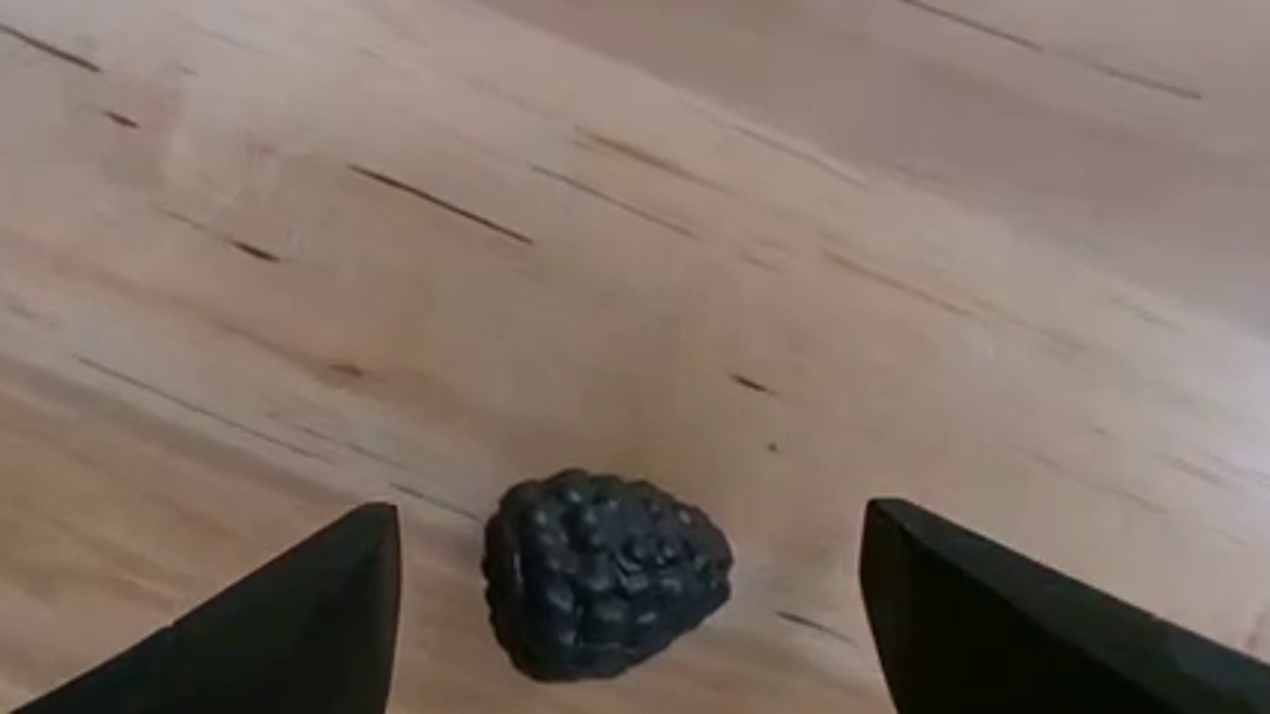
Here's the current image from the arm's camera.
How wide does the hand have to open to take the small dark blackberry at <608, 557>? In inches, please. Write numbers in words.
one inch
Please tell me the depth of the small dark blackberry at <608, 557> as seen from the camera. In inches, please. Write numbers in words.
four inches
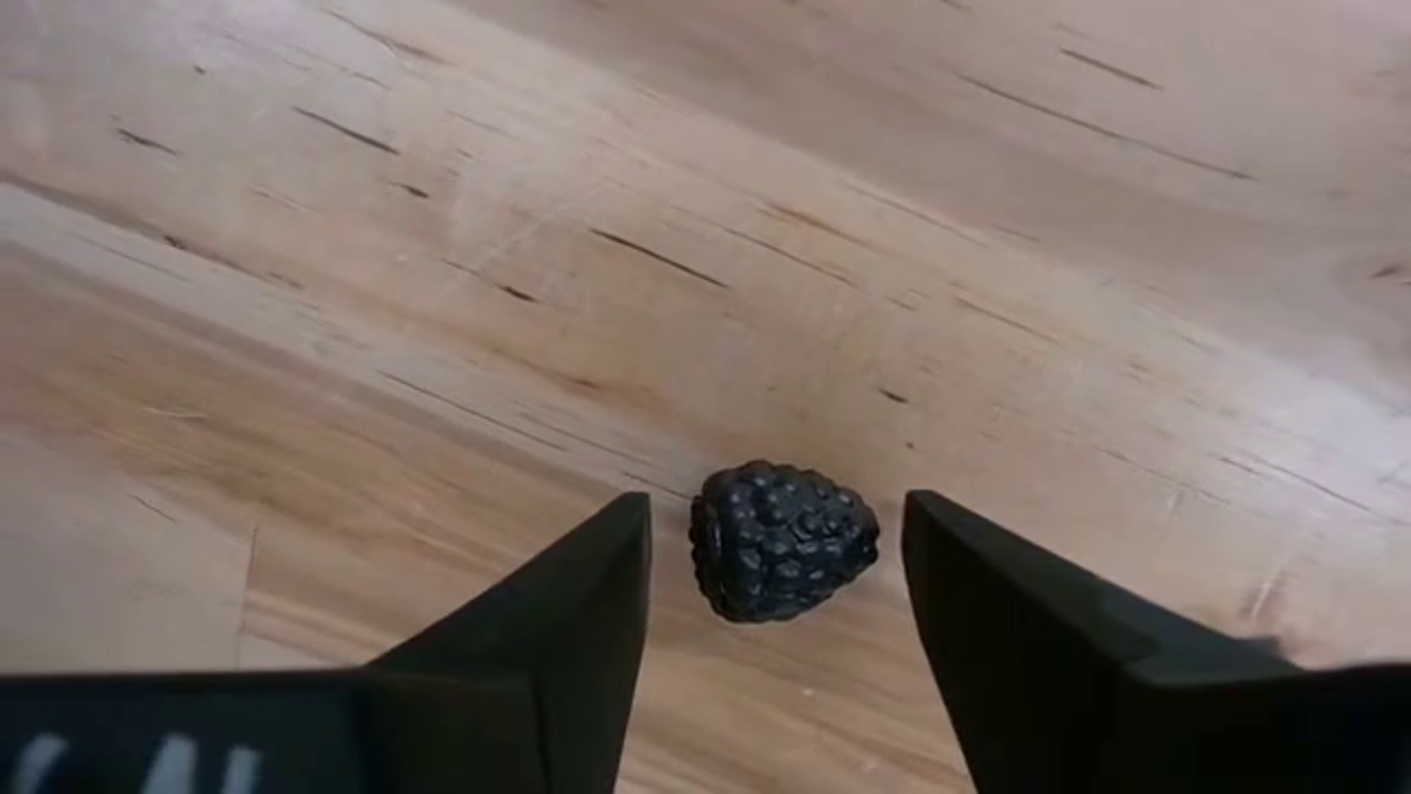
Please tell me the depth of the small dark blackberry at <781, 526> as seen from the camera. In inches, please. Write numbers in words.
four inches
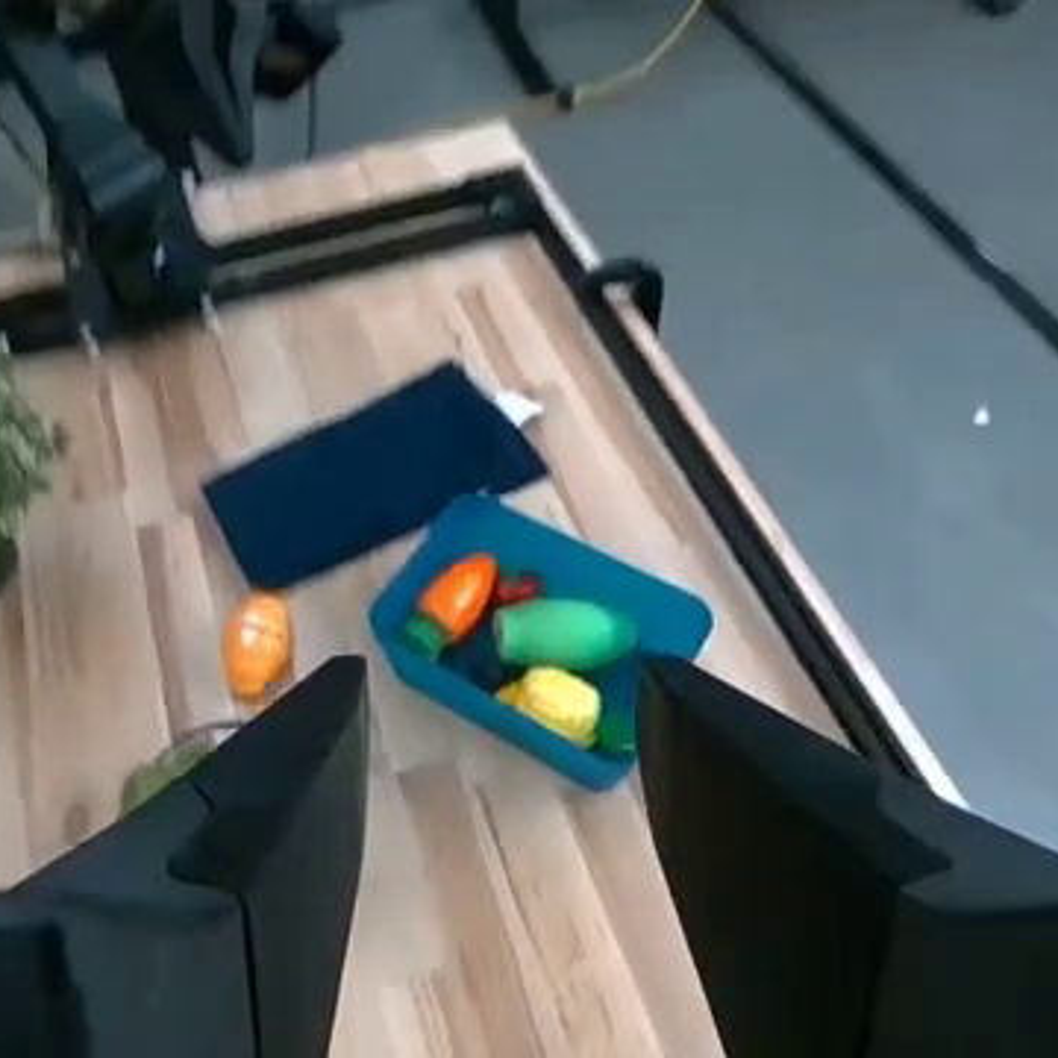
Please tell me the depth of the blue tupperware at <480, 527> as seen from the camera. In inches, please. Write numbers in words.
twenty-six inches
